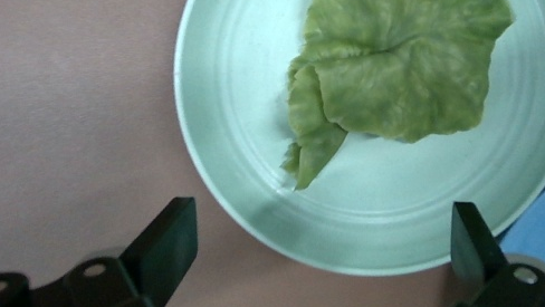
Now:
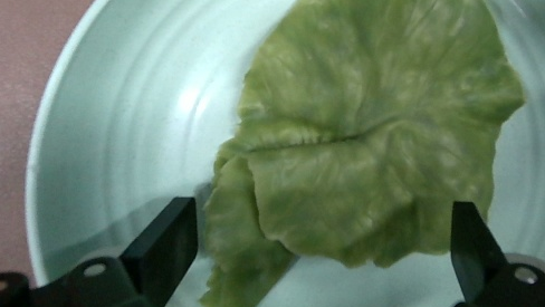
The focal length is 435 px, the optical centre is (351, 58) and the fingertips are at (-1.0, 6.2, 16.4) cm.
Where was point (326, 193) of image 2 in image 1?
[369, 89]
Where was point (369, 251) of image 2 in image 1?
[399, 130]
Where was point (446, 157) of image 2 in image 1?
[453, 63]
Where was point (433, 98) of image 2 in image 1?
[443, 21]
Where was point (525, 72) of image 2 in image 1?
out of view
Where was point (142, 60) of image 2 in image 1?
[234, 2]
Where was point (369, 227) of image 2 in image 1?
[399, 113]
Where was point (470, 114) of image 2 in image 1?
[471, 32]
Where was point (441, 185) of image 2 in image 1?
[450, 83]
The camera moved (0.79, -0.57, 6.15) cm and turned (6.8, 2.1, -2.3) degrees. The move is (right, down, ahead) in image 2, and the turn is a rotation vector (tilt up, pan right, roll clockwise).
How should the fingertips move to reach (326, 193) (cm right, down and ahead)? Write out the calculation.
Match in image 1: (369, 89)
Lens distortion: small
With the camera's turn undone = (369, 89) rotated by (-6.8, -2.1, 2.3) degrees = (351, 142)
Parallax in y = 142 - 193 = -51 px
Pixels from centre = 142 - 58 = 84 px
Depth = (focal length * move down - pixels from centre * move ahead) / parallax = (435 * (-0.57) - 84 * 6.15) / (-51) = (-247.95 - 516.6) / (-51) = -764.55 / (-51) = 15.0 cm
Right of the camera = (x - centre x) * depth / focal length = (326 - 351) * 15.0 / 435 = -0.9 cm
Down from the camera = (y - centre y) * depth / focal length = (193 - 58) * 15.0 / 435 = 4.7 cm
Offset = (right, down, depth) - fingertips = (-0.9, 4.7, 15.0) - (-1.0, 6.2, 16.4) = (0.1, -1.5, -1.4) cm
If I closed now, would that point be between the fingertips? maybe
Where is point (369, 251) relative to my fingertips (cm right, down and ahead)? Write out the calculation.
Match in image 1: (399, 130)
Lens distortion: small
With the camera's turn undone = (399, 130) rotated by (-6.8, -2.1, 2.3) degrees = (380, 186)
Parallax in y = 186 - 251 = -65 px
Pixels from centre = 186 - 58 = 128 px
Depth = (focal length * move down - pixels from centre * move ahead) / parallax = (435 * (-0.57) - 128 * 6.15) / (-65) = (-247.95 - 787.2) / (-65) = -1035.15 / (-65) = 15.9 cm
Right of the camera = (x - centre x) * depth / focal length = (369 - 351) * 15.9 / 435 = 0.7 cm
Down from the camera = (y - centre y) * depth / focal length = (251 - 58) * 15.9 / 435 = 7.1 cm
Offset = (right, down, depth) - fingertips = (0.7, 7.1, 15.9) - (-1.0, 6.2, 16.4) = (1.7, 0.9, -0.5) cm
If I closed now, would that point be between the fingertips? yes
